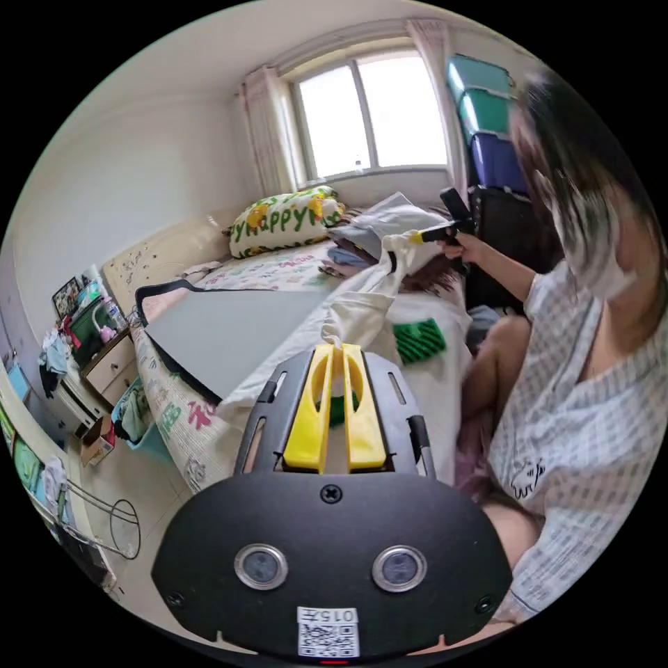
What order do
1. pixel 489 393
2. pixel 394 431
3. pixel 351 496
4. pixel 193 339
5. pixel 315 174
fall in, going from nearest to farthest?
pixel 351 496
pixel 394 431
pixel 489 393
pixel 193 339
pixel 315 174

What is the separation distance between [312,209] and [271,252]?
1.542 feet

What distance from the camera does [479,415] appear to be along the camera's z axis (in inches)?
17.29

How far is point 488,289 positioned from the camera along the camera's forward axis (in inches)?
31.83

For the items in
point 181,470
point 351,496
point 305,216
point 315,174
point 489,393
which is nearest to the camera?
point 351,496

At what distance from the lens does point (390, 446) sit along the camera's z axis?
0.211ft

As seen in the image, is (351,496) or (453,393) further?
(453,393)

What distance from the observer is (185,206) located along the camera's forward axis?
125.3 cm

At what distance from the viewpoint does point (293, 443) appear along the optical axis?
0.216 feet

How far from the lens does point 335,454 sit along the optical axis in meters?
0.22

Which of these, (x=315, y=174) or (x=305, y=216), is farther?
(x=315, y=174)

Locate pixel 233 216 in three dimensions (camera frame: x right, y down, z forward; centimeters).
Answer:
(-112.1, -135.8, 168.4)

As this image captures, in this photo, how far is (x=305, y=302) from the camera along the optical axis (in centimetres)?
53.4

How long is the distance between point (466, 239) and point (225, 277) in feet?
4.15

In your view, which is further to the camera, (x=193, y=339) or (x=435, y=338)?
(x=193, y=339)

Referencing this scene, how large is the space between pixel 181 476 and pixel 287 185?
6.925 ft

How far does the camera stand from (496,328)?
0.40 meters

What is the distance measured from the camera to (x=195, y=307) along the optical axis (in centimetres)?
76.7

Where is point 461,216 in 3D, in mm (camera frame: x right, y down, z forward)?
(255, -260, 305)

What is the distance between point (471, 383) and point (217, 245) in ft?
7.24

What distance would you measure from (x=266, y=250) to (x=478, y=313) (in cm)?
152.2

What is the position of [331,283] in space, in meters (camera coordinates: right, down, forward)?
(-0.020, -0.203, 0.653)

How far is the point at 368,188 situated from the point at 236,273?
121.1cm
